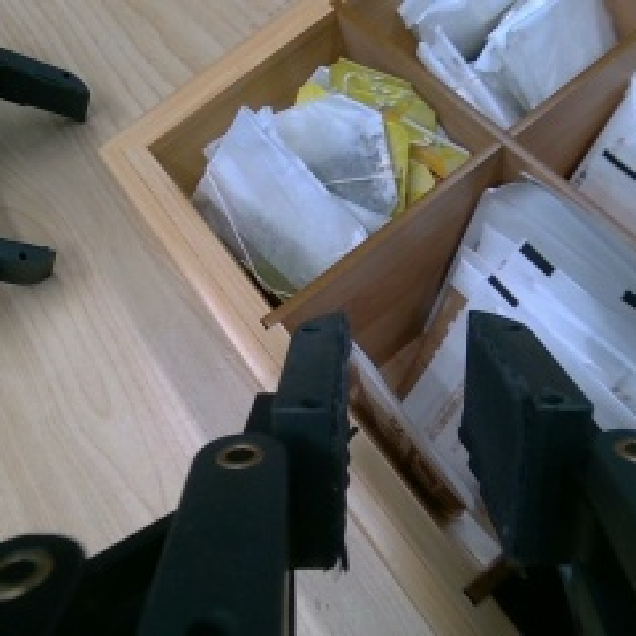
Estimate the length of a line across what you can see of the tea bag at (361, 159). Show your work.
Actual span ≈ 3.6 cm
Edge pixels: (306, 104), (396, 194)
Apparent span = √((396 − 306)² + (194 − 104)²) = 127 px
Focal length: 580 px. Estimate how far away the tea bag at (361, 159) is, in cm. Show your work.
Depth = focal length × actual span ÷ apparent span = 580 × 3.6 ÷ 127 = 16.4 cm
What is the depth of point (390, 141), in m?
0.152
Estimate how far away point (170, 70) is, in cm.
28.0
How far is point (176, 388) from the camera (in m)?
0.214
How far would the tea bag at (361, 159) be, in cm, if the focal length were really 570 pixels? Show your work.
Depth = focal length × actual span ÷ apparent span = 570 × 3.6 ÷ 127 = 16.2 cm
